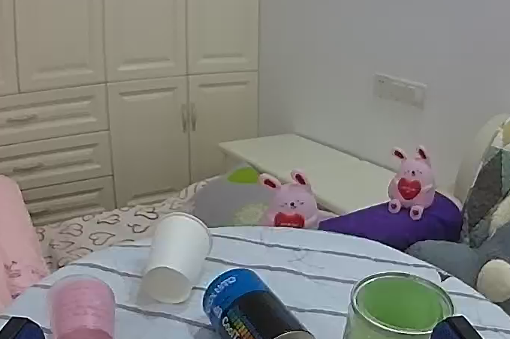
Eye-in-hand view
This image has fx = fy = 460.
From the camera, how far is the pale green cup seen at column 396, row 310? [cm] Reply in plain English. The distance between the lens and the pale green cup seen at column 396, row 310 is 28.1 centimetres.
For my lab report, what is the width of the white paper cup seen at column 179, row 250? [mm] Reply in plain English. To grasp the white paper cup seen at column 179, row 250, the gripper must open about 58 millimetres.
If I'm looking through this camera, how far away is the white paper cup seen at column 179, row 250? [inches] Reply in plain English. Looking through the camera, the white paper cup seen at column 179, row 250 is about 19.2 inches away.
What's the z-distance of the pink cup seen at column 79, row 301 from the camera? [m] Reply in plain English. Seen from the camera, the pink cup seen at column 79, row 301 lies at a depth of 0.387 metres.
